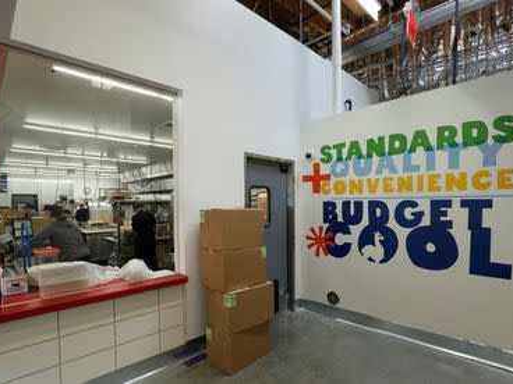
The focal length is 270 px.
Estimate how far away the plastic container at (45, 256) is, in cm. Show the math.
Edges: (32, 256), (58, 253)
Physical size ≈ 33.2 cm
Apparent size = √((58 − 32)² + (256 − 253)²) = 26 px
Distance from the camera = focal length × physical size / apparent size = 270 × 33.2 / 26 = 344.8 cm
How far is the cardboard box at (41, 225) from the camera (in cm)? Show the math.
Edges: (30, 221), (51, 221)
Physical size ≈ 30.3 cm
Apparent size = 51 − 30 = 21 px
Distance from the camera = focal length × physical size / apparent size = 270 × 30.3 / 21 = 389.6 cm
